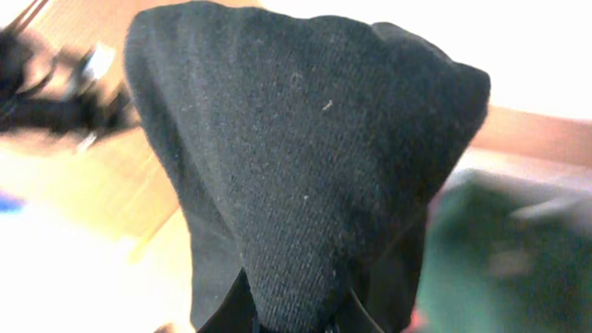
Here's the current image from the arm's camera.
- What's the distance from my viewpoint to point (313, 300) in centimetres? Round it.
= 6
- What's the distance from my viewpoint to point (91, 45) in centimetres? Round it.
= 71
- What's the distance from my viewpoint to point (577, 67) in centimetres? Round it.
= 36
